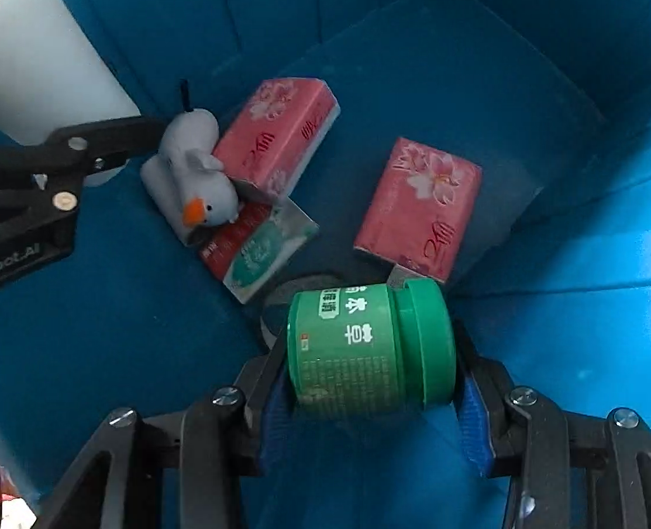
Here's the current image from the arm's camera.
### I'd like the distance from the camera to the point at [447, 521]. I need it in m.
Its depth is about 0.101 meters.

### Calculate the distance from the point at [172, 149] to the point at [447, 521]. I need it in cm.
Roughly 33.1 centimeters.

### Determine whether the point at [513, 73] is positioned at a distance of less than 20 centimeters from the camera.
no

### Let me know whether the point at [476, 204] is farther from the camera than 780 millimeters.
no

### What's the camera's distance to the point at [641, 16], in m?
Around 0.197 meters.

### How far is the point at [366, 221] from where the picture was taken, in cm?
Roughly 31.0 centimeters.

